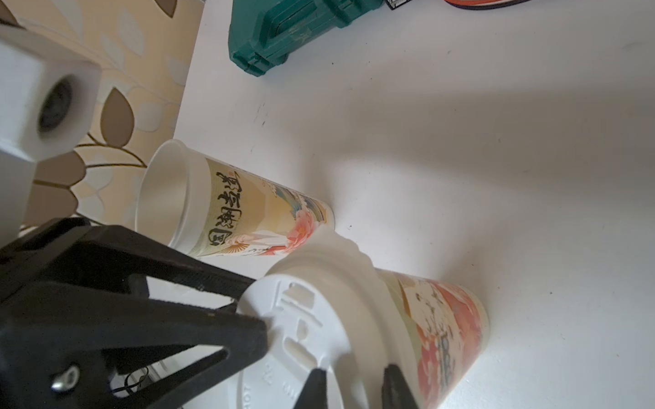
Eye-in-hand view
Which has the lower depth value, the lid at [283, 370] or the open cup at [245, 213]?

The lid.

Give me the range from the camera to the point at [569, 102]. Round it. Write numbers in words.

Nine inches.

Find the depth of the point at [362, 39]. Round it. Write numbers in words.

Fifteen inches.

